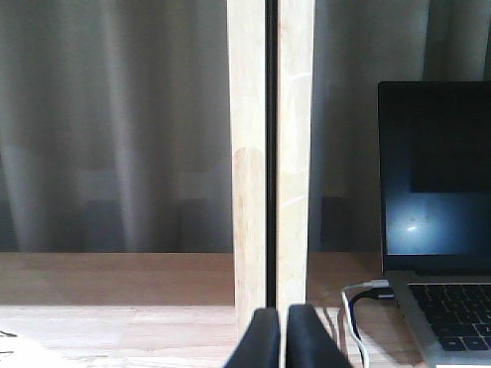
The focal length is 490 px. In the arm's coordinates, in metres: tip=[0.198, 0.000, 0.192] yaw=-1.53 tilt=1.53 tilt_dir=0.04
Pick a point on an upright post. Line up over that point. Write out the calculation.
Upright post: at (270, 149)
Spot straight below the gripper: (283, 338)
Offset right in the image: about -0.004 m
Offset up in the image: about 0.158 m
Image right, in the arm's axes = (cos(yaw), sin(yaw)) = (cos(-1.53), sin(-1.53)) = (0.041, -0.999)
Image up, in the arm's axes = (-sin(yaw), cos(yaw)) = (0.999, 0.041)
Move = offset right * image right + offset up * image up = -0.004 * (0.041, -0.999) + 0.158 * (0.999, 0.041) = (0.158, 0.010) m
Target = tip + move = (0.198, 0.000) + (0.158, 0.010) = (0.356, 0.010) m
Distance to move = sqrt(0.158^2 + 0.010^2) = 0.158 m
Lined up to begin with (within 0.02 m)? 0.158 >= 0.02, so no
